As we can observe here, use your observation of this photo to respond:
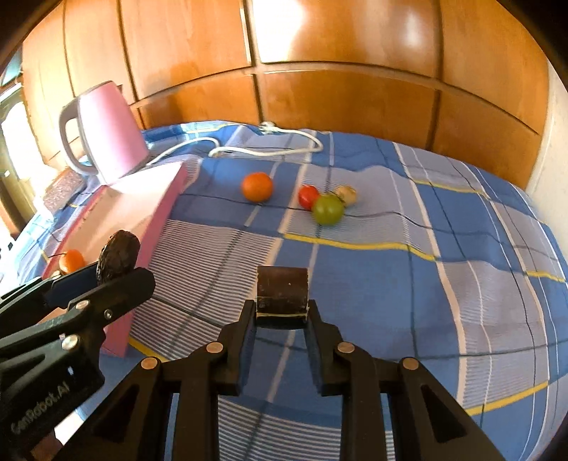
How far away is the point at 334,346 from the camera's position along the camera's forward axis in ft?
0.254

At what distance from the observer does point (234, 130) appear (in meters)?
0.416

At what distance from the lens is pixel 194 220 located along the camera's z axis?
249 mm

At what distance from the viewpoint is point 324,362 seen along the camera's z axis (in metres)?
0.071

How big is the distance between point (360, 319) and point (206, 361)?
0.120 meters

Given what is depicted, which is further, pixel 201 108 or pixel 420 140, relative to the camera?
pixel 201 108

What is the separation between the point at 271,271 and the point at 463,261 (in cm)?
20.6

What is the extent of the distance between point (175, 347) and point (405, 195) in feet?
0.991

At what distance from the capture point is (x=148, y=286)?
103 millimetres

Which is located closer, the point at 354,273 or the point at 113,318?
the point at 113,318

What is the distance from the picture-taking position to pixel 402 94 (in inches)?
11.96

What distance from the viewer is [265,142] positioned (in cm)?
37.8

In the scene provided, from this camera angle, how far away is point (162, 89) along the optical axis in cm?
39.9

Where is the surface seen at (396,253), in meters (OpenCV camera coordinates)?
(0.113, 0.005, 0.187)

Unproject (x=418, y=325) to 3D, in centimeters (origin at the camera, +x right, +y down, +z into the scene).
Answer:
(10.8, 6.0, 13.6)

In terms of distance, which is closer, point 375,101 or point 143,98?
point 375,101

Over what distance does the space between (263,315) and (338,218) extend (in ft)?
0.470
